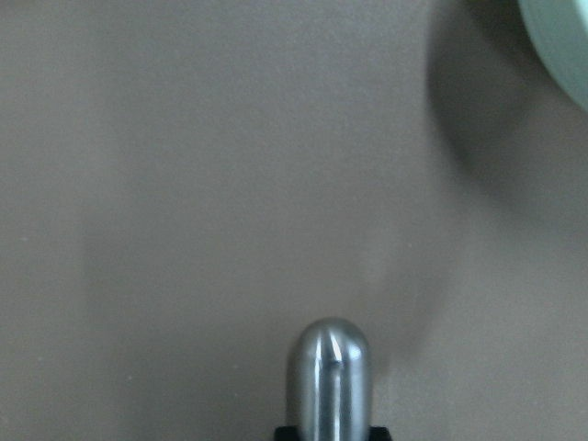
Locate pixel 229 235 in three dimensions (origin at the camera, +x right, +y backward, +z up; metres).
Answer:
(-0.024, -0.155, -0.006)

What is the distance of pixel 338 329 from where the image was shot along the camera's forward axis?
0.153m

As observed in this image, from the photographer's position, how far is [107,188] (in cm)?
15.2

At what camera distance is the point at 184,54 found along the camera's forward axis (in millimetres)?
147

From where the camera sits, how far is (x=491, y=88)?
0.150 metres

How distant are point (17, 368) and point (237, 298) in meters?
0.088

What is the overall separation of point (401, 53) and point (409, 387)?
123 mm

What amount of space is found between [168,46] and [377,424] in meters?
0.159

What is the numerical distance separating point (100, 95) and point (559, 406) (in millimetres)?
208

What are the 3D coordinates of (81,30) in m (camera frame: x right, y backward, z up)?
(-0.073, -0.145, 0.065)

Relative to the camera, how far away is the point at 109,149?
0.150 metres

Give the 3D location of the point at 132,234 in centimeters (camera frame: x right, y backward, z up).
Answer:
(-5.9, -15.4, -0.6)

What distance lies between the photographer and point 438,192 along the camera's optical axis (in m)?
0.154

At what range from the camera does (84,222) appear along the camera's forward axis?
153 mm

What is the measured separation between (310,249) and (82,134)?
91 millimetres

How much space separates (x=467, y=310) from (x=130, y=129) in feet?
0.458

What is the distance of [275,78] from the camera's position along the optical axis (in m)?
0.148

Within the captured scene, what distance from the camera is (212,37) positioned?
0.146 metres
